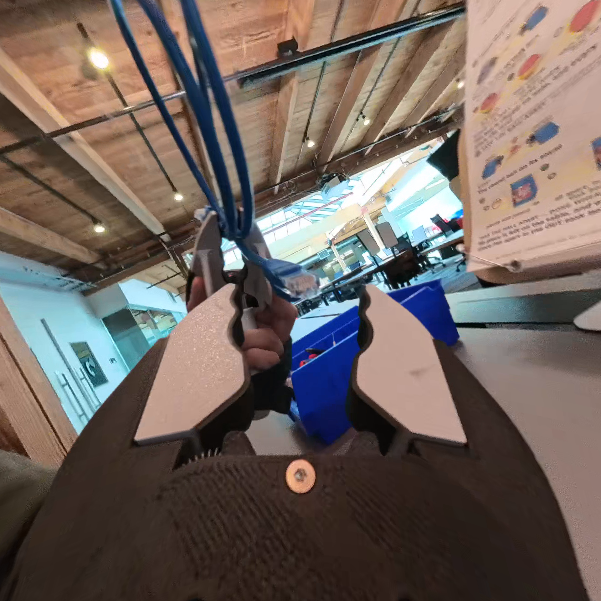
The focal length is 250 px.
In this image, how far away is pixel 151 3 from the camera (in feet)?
0.320

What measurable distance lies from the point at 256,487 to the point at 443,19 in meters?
4.876

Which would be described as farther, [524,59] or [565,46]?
[524,59]

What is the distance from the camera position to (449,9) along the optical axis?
299.0 centimetres

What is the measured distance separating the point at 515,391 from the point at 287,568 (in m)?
0.295

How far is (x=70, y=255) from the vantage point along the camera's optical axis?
12.776ft

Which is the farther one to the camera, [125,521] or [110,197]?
[110,197]

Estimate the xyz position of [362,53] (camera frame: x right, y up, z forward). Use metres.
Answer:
(0.840, 3.377, 3.445)

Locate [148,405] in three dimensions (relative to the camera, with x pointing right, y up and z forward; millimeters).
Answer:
(-40, -28, 67)

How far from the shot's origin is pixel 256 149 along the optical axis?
4.300 meters

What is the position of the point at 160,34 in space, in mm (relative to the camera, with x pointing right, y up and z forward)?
(-56, 106, 101)

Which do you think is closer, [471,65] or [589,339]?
[589,339]

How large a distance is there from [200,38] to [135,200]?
438.8 centimetres

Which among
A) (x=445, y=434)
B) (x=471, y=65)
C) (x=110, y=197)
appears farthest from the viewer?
(x=110, y=197)

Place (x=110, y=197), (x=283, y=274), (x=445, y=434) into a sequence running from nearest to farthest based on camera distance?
(x=445, y=434)
(x=283, y=274)
(x=110, y=197)

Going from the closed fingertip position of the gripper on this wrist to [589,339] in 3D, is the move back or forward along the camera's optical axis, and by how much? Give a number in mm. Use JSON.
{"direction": "forward", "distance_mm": 114}

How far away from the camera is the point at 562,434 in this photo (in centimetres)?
18.3

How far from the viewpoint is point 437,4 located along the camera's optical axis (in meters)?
3.326

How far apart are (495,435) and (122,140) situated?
402.9 centimetres

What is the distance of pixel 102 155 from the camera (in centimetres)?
297.7

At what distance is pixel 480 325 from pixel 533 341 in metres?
0.126

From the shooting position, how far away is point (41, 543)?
0.044 metres

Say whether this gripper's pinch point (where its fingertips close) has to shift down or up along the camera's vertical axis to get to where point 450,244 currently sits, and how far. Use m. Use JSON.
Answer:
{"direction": "up", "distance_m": 0.424}

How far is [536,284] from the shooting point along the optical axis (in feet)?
1.482

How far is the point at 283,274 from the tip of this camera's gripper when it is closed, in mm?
12

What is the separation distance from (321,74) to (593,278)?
14.210 feet

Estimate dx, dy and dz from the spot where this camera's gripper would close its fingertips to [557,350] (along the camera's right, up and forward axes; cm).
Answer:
(27.3, -6.1, 12.3)
